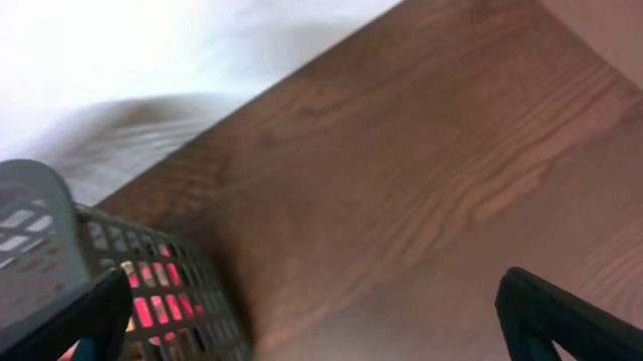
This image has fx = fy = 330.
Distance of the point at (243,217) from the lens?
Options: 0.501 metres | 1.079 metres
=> 0.501 metres
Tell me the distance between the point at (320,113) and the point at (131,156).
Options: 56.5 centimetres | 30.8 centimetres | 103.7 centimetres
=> 30.8 centimetres
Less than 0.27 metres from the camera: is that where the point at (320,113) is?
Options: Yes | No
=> No
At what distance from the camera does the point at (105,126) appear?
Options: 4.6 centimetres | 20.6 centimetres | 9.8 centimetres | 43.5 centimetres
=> 43.5 centimetres
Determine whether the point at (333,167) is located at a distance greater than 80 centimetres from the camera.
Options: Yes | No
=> No
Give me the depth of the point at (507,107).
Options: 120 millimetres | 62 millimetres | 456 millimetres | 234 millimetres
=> 456 millimetres
